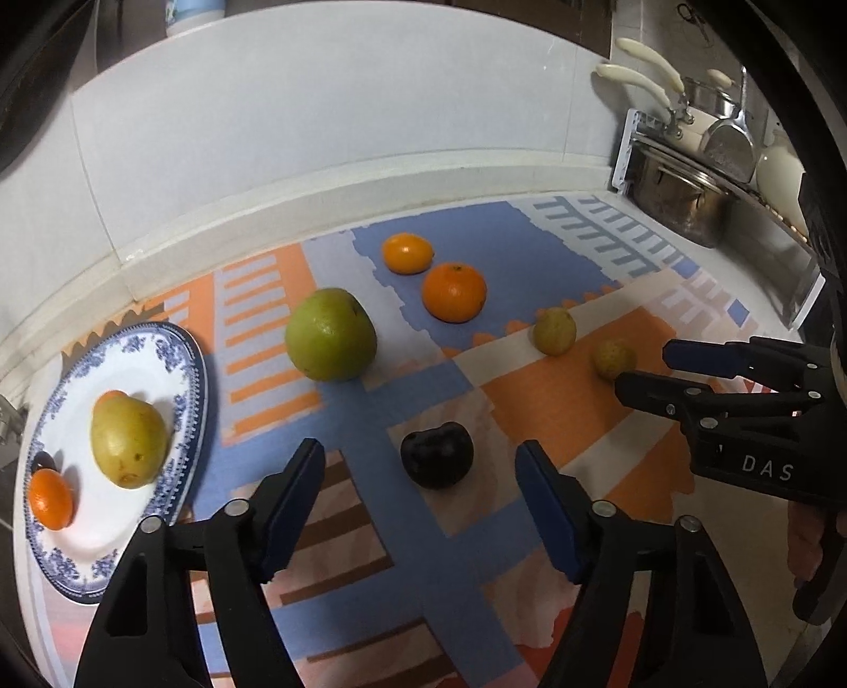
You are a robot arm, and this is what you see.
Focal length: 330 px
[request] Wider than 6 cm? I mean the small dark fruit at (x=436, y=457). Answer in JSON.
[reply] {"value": false}
